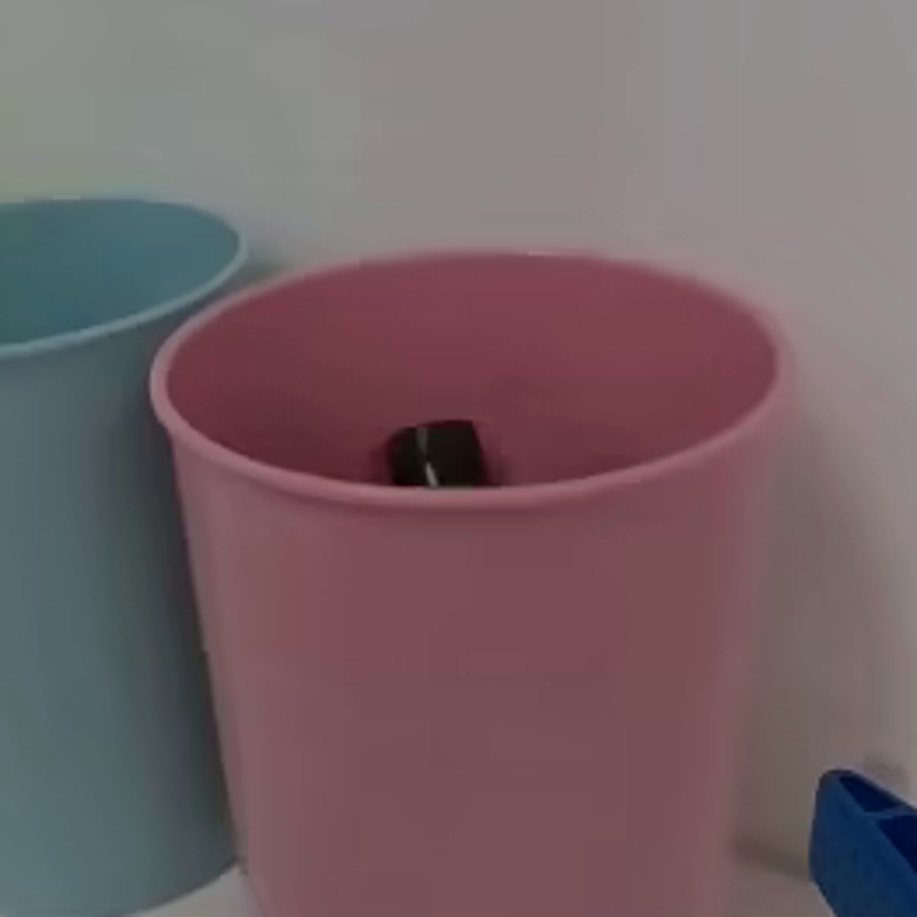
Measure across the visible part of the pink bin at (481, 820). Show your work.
Physical size: about 13.5 cm
Edges: (218, 705), (740, 705)
Size in the image = 740 - 218 = 522 px
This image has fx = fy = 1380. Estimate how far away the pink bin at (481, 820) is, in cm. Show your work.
Distance from the camera = focal length * physical size / size in the image = 1380 * 13.5 / 522 = 35.7 cm
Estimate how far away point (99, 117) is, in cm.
53.0
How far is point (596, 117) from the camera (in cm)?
41.4
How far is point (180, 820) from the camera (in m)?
0.487
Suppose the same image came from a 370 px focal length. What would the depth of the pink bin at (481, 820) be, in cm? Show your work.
Distance from the camera = focal length * physical size / size in the image = 370 * 13.5 / 522 = 9.6 cm
